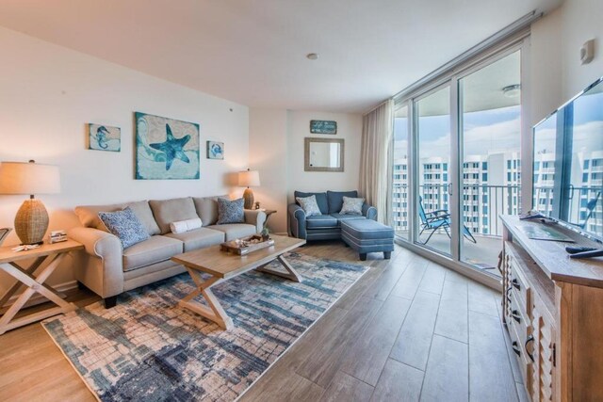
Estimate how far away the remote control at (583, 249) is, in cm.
105.2
